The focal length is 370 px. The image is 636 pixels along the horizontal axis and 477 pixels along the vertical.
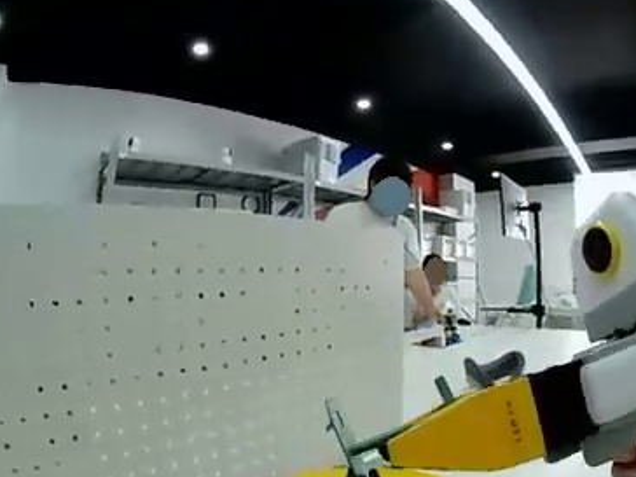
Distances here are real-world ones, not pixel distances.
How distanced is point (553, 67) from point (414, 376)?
10.685ft

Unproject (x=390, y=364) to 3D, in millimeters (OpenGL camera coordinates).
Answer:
(116, -201, -561)

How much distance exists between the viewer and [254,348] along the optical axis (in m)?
0.407

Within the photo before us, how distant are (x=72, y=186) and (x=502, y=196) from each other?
9.190 feet

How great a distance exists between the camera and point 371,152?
4.267 metres

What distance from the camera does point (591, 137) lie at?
3.814 metres

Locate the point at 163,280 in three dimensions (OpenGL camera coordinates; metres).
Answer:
(-0.156, -0.038, -0.347)

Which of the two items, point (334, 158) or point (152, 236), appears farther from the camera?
point (334, 158)

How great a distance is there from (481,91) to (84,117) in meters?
3.665

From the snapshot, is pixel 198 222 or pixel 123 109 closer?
pixel 198 222

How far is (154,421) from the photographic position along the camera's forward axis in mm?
318

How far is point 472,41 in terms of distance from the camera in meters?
2.622

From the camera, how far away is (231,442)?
369 millimetres

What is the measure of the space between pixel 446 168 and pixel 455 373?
473.6 cm

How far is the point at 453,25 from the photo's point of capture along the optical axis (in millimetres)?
2455

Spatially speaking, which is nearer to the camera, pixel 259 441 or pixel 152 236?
pixel 152 236

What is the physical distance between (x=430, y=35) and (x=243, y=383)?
307.0 centimetres

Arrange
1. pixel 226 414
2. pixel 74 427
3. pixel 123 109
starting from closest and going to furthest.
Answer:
pixel 74 427
pixel 226 414
pixel 123 109

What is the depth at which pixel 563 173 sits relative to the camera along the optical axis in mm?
4730

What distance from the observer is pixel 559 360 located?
100.3cm

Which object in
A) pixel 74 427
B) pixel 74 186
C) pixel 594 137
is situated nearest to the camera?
pixel 74 427

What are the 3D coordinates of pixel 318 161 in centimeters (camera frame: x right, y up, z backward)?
(0.0, 65.4, -309.9)

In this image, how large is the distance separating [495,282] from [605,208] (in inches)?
202.29
